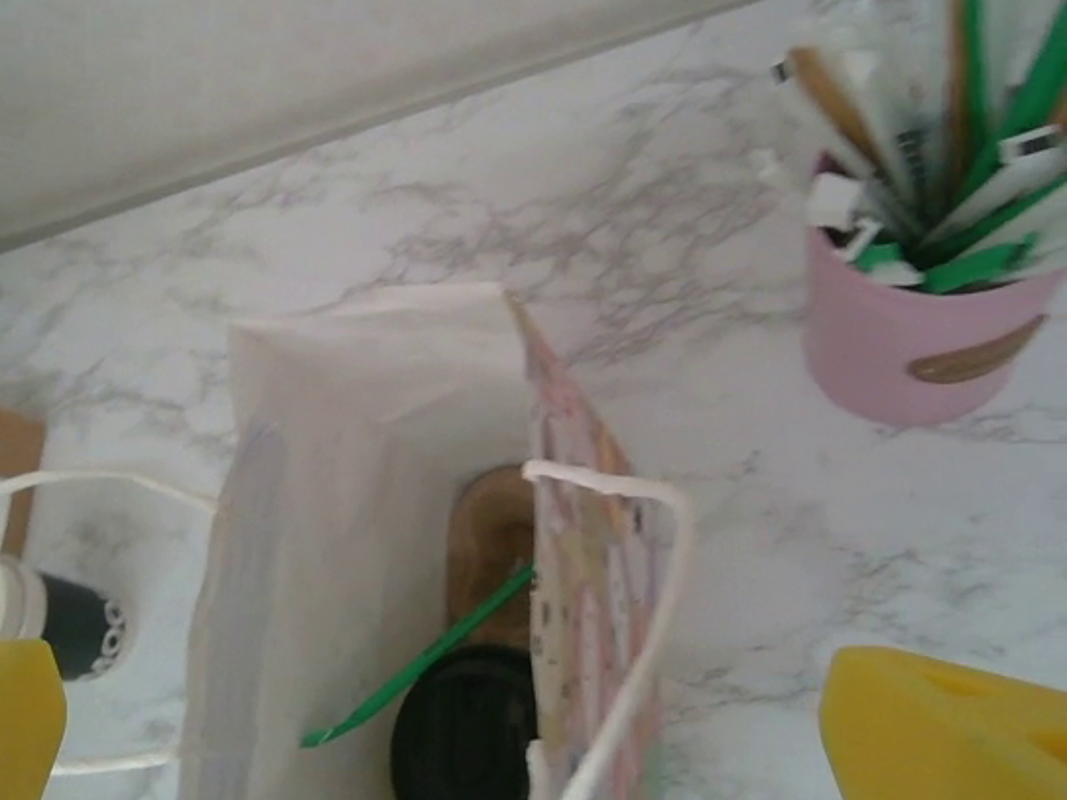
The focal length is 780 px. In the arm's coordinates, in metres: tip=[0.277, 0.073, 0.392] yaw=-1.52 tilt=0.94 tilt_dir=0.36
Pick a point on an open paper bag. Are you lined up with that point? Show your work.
Open paper bag: pixel (359, 554)
Where the gripper would land if lowered vertically: (725, 738)
Error right in the picture ≈ -0.141 m
Error up in the picture ≈ 0.078 m
Picture right, in the arm's axes = (cos(yaw), sin(yaw)) = (cos(-1.52), sin(-1.52)) = (0.051, -0.999)
Picture up, in the arm's axes = (-sin(yaw), cos(yaw)) = (0.999, 0.051)
Move = error right × picture right + error up × picture up = -0.141 × (0.051, -0.999) + 0.078 × (0.999, 0.051) = (0.071, 0.145) m
Target = tip + move = (0.277, 0.073) + (0.071, 0.145) = (0.348, 0.218) m
Distance to move = √(0.071² + 0.145²) = 0.161 m
Lined up (within 0.02 m)? 0.161 ≥ 0.02, so no
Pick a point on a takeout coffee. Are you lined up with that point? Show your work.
Takeout coffee: pixel (469, 767)
Where the gripper would land if lowered vertically: (725, 738)
Error right in the picture ≈ -0.090 m
Error up in the picture ≈ -0.012 m
Picture right, in the arm's axes = (cos(yaw), sin(yaw)) = (cos(-1.52), sin(-1.52)) = (0.051, -0.999)
Picture up, in the arm's axes = (-sin(yaw), cos(yaw)) = (0.999, 0.051)
Move = error right × picture right + error up × picture up = -0.090 × (0.051, -0.999) + (-0.012) × (0.999, 0.051) = (-0.017, 0.089) m
Target = tip + move = (0.277, 0.073) + (-0.017, 0.089) = (0.260, 0.162) m
Distance to move = √((-0.017)² + 0.089²) = 0.091 m
Lined up (within 0.02 m)? 0.091 ≥ 0.02, so no
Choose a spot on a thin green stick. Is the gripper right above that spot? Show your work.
Thin green stick: pixel (408, 676)
Where the gripper would land if lowered vertically: (725, 738)
Error right in the picture ≈ -0.116 m
Error up in the picture ≈ 0.023 m
Picture right, in the arm's axes = (cos(yaw), sin(yaw)) = (cos(-1.52), sin(-1.52)) = (0.051, -0.999)
Picture up, in the arm's axes = (-sin(yaw), cos(yaw)) = (0.999, 0.051)
Move = error right × picture right + error up × picture up = -0.116 × (0.051, -0.999) + 0.023 × (0.999, 0.051) = (0.017, 0.117) m
Target = tip + move = (0.277, 0.073) + (0.017, 0.117) = (0.294, 0.190) m
Distance to move = √(0.017² + 0.117²) = 0.118 m
Lined up (within 0.02 m)? 0.118 ≥ 0.02, so no
